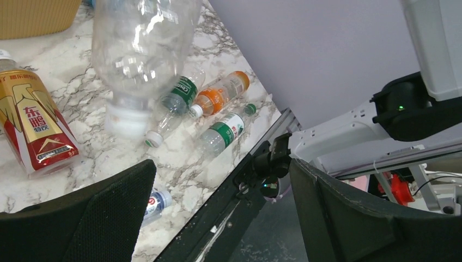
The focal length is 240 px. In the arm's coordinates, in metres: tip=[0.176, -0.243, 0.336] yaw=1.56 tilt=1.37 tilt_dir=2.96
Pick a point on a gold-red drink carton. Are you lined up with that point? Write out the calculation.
Gold-red drink carton: pixel (32, 120)
Spot straight below the gripper: (95, 212)
Offset right in the picture ≈ -0.112 m
Offset up in the picture ≈ 0.102 m
Picture right, in the arm's axes = (cos(yaw), sin(yaw)) = (cos(1.56), sin(1.56)) = (0.011, 1.000)
Picture up, in the arm's axes = (-sin(yaw), cos(yaw)) = (-1.000, 0.011)
Move = offset right * picture right + offset up * picture up = -0.112 * (0.011, 1.000) + 0.102 * (-1.000, 0.011) = (-0.103, -0.111) m
Goal = tip + move = (0.176, -0.243) + (-0.103, -0.111) = (0.073, -0.354) m
Length of the move = sqrt((-0.103)^2 + (-0.111)^2) = 0.151 m
Lined up (within 0.02 m)? 0.151 >= 0.02, so no
